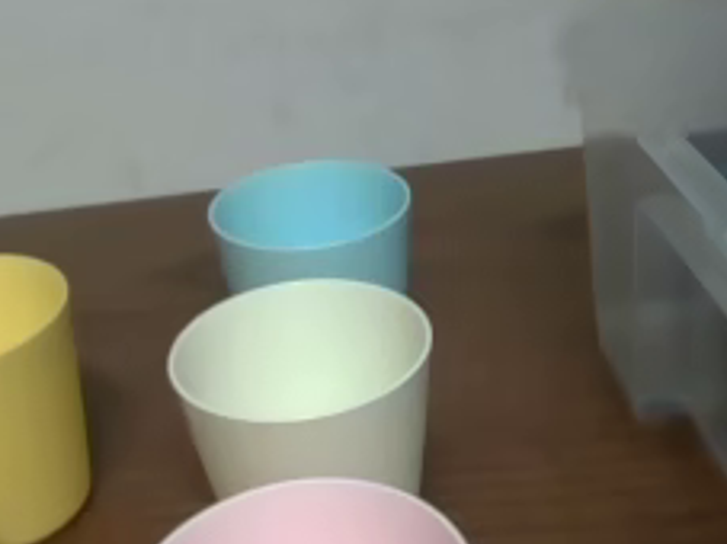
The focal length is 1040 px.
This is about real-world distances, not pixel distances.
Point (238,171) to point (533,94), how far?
Just about 175 mm.

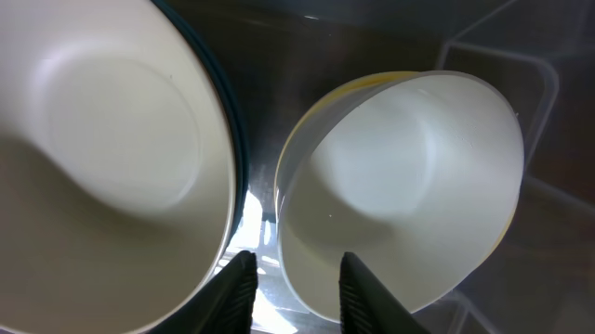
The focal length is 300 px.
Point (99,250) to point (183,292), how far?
Just about 76 mm.

